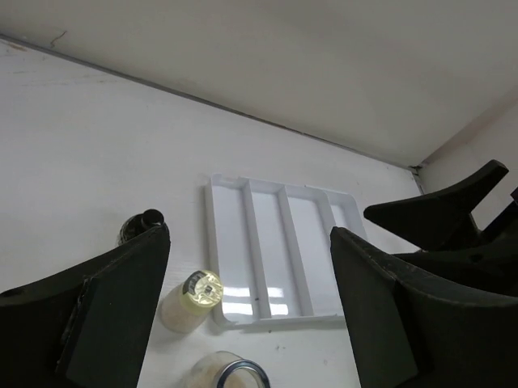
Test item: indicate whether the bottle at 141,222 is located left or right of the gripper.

Left.

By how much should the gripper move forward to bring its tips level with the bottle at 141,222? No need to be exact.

About 0.12 m.

